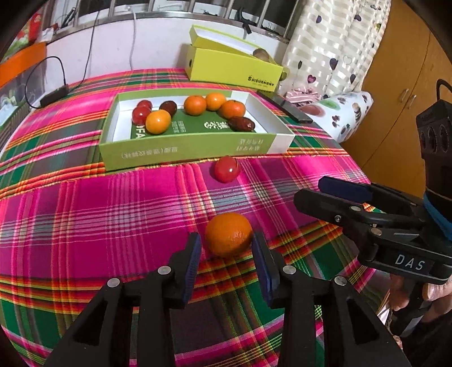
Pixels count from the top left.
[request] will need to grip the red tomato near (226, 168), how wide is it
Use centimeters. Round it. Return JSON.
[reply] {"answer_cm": 3}
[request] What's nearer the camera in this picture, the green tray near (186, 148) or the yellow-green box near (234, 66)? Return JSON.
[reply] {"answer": "green tray"}
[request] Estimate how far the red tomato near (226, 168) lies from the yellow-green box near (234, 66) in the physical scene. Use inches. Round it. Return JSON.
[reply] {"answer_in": 15}
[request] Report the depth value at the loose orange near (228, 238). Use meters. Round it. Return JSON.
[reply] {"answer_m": 0.12}
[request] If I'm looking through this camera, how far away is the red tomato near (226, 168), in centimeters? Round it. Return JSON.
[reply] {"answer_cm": 17}
